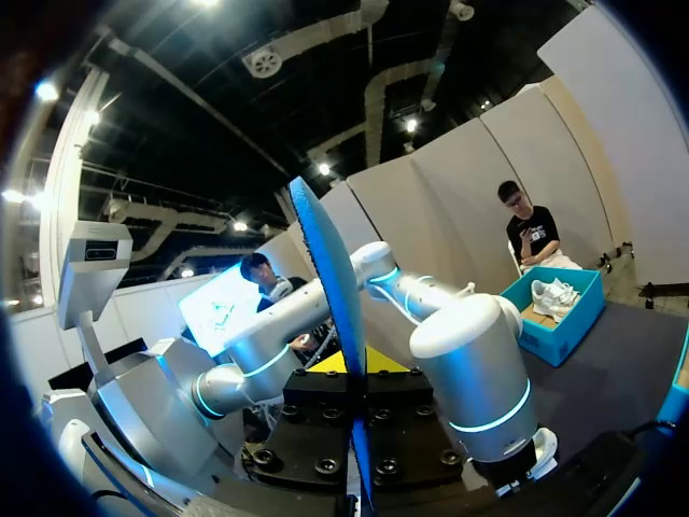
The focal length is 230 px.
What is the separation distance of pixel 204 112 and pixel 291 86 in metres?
1.595

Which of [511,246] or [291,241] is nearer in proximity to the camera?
[511,246]

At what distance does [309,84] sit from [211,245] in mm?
4541

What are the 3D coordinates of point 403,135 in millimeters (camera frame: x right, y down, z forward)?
(1140, -3374, 5130)

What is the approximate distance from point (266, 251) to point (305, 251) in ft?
1.322

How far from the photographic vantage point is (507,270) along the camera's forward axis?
1.818m

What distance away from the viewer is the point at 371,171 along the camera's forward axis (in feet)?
5.800

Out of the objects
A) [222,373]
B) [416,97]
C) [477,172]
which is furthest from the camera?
[416,97]

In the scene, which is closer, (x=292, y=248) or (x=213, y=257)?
(x=292, y=248)

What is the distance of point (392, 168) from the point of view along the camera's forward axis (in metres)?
1.820

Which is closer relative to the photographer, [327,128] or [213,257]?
[327,128]

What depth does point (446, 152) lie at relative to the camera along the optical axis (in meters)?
1.769

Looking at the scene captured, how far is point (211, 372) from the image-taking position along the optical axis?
0.411m

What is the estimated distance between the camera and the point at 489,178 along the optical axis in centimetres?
169.5

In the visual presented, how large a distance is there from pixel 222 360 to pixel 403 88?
5957 millimetres

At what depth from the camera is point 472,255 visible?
190.2 centimetres

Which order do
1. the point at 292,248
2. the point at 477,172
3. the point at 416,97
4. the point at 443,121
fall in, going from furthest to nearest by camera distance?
the point at 443,121 → the point at 416,97 → the point at 292,248 → the point at 477,172

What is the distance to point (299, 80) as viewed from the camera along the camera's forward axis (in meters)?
2.913

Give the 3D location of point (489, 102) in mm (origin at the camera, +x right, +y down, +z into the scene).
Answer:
(3103, -3872, 3705)

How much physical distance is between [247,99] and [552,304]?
4.509 meters

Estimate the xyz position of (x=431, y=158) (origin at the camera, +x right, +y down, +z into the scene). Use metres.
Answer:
(0.653, -0.965, 1.829)

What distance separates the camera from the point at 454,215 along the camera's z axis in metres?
1.876

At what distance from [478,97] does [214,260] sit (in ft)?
25.712
